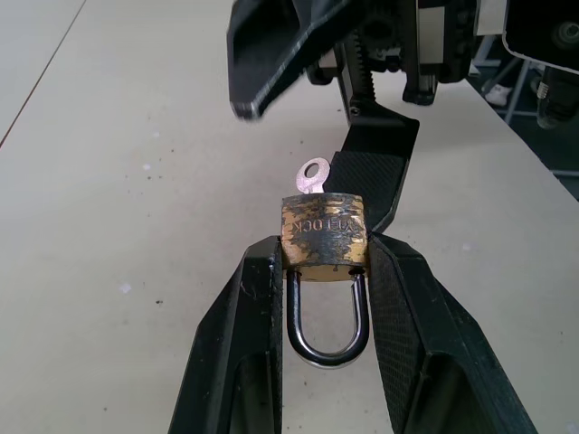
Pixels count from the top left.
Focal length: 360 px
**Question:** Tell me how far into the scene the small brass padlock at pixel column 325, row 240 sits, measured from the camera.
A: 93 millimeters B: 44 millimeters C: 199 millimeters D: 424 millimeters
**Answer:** A

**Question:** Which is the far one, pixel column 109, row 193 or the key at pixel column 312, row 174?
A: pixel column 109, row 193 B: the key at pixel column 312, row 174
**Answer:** A

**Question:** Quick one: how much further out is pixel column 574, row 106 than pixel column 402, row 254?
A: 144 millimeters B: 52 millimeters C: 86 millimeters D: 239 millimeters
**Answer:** B

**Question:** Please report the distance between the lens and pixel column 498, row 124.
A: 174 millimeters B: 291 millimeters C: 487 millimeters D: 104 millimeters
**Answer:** B

